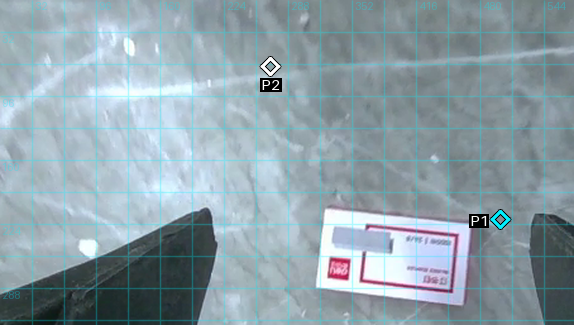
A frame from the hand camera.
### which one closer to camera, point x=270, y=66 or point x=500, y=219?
point x=500, y=219

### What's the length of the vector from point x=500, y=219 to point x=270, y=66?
13.9 cm

